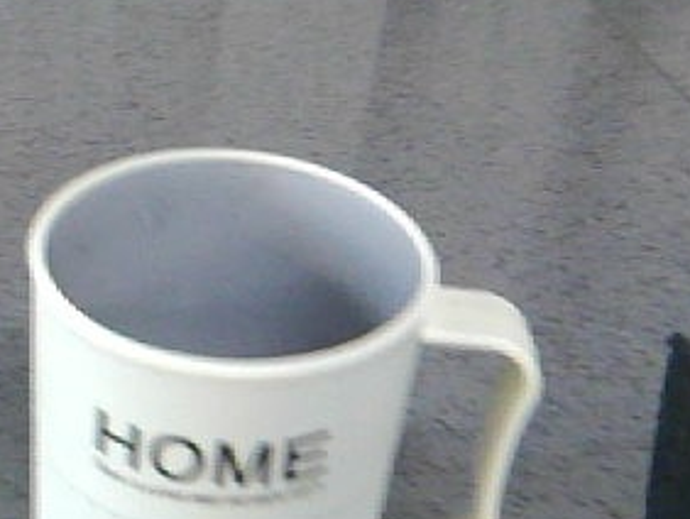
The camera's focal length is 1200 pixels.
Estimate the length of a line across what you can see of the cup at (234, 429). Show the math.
Physical span ≈ 10.3 cm
Opposite edges: (33, 433), (525, 425)
Span in pixels = √((525 − 33)² + (433 − 425)²) = 492 px
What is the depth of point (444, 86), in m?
0.55
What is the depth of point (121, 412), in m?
0.22
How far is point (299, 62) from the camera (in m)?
0.56
